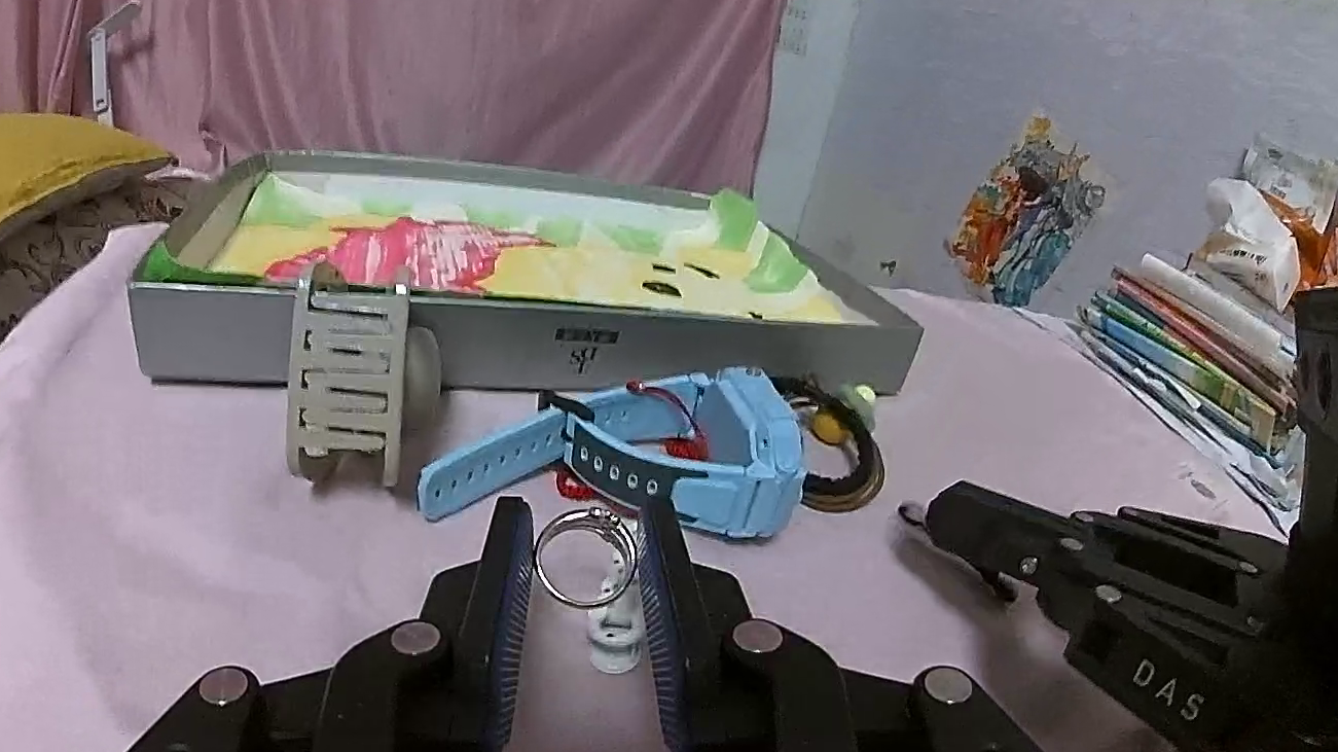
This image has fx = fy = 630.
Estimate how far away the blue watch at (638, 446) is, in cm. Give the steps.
Physical size ≈ 8.9 cm
Edge pixels: (484, 438), (802, 456)
Size in pixels = √((802 - 484)² + (456 - 438)²) = 319 px
Depth = focal length × physical size / size in pixels = 630 × 8.9 / 319 = 17.6 cm
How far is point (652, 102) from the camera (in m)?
1.355
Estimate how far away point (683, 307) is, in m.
0.339
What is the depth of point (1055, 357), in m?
0.433
